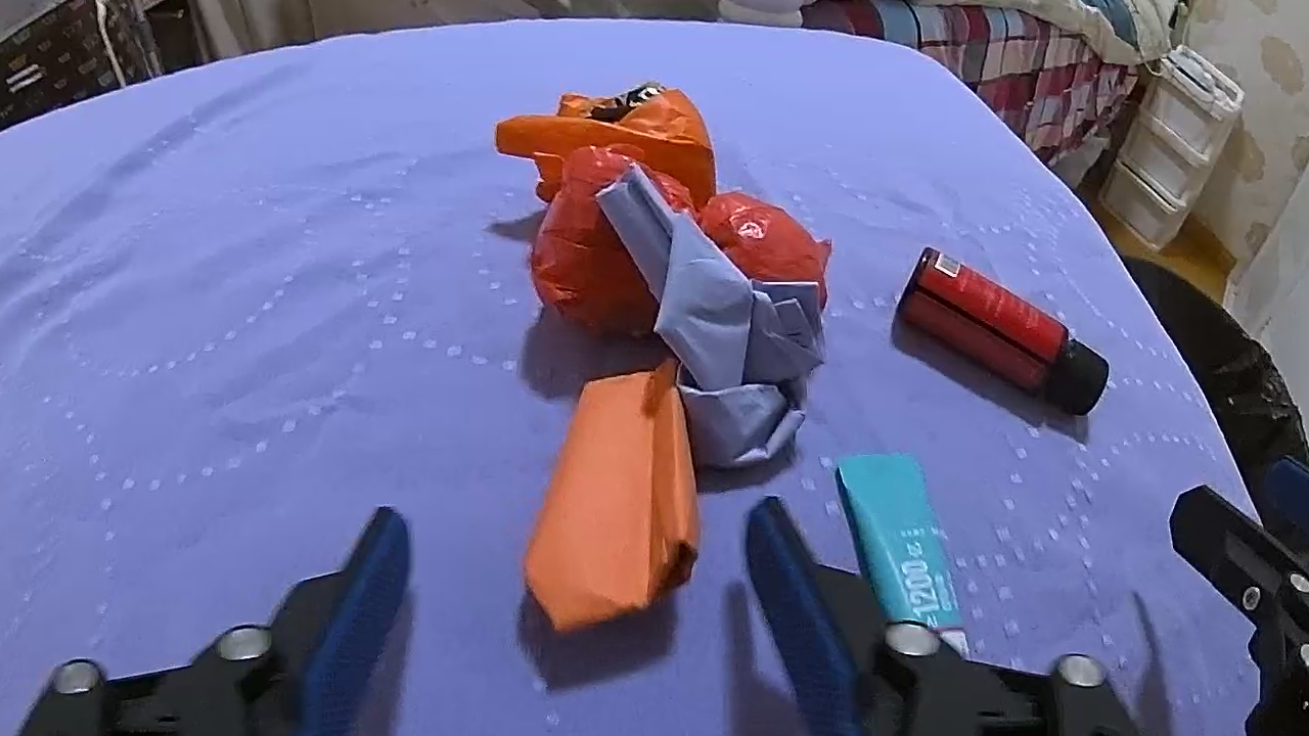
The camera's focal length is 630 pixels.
- object width the orange wrapper near column 616, row 533: 3.0 centimetres
- farther target (the small red bottle near column 962, row 307, the orange wrapper near column 616, row 533): the small red bottle
- distance between the small red bottle near column 962, row 307 and the orange wrapper near column 616, row 533: 12.1 centimetres
